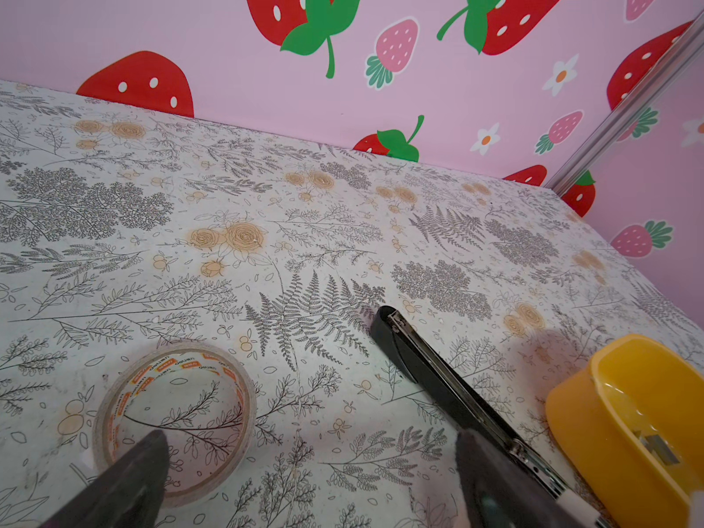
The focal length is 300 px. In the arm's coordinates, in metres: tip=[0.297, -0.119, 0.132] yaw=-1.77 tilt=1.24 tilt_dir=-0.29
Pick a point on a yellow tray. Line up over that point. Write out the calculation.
Yellow tray: pixel (639, 394)
Spot straight below the gripper: (259, 511)
Gap right in the picture ≈ 0.392 m
Gap up in the picture ≈ 0.101 m
Picture right, in the arm's axes = (cos(yaw), sin(yaw)) = (cos(-1.77), sin(-1.77)) = (-0.198, -0.980)
Picture up, in the arm's axes = (-sin(yaw), cos(yaw)) = (0.980, -0.198)
Move = gap right × picture right + gap up × picture up = 0.392 × (-0.198, -0.980) + 0.101 × (0.980, -0.198) = (0.021, -0.404) m
New position = tip + move = (0.297, -0.119) + (0.021, -0.404) = (0.318, -0.523) m
Distance to move = √(0.021² + (-0.404)²) = 0.405 m
Already lined up (within 0.02 m)? 0.405 ≥ 0.02, so no
